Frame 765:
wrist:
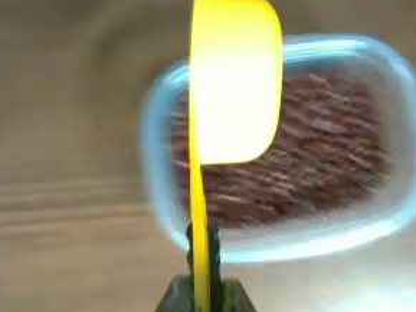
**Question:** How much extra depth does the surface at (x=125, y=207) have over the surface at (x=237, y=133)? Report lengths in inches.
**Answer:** 7.2

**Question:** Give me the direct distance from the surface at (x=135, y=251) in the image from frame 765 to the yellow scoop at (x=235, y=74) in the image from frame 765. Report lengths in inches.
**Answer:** 8.4

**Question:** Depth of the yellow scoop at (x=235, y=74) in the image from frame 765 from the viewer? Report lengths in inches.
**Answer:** 5.7

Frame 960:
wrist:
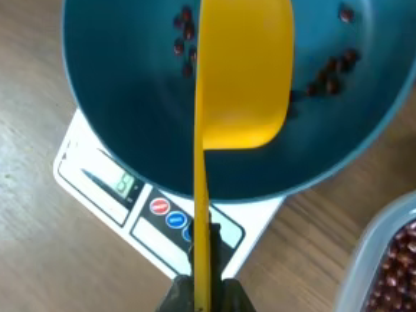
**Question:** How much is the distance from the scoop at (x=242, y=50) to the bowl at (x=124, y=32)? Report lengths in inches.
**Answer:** 5.5

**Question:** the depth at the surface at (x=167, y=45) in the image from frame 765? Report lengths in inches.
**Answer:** 13.3

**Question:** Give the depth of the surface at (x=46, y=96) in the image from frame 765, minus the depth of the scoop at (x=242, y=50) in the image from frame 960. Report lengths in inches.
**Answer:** 7.7

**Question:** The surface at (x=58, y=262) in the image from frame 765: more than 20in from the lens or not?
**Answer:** No

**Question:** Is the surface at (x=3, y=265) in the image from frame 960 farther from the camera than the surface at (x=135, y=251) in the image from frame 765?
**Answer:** Yes

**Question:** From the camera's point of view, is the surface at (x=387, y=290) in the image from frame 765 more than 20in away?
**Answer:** No

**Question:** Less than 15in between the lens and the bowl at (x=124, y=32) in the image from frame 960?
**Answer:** Yes

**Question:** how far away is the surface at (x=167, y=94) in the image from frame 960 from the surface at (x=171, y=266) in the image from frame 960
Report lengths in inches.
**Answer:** 4.5

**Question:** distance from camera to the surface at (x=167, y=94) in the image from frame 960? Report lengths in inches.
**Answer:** 10.7

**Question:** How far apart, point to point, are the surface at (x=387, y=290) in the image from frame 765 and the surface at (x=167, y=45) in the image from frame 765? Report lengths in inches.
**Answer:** 9.3

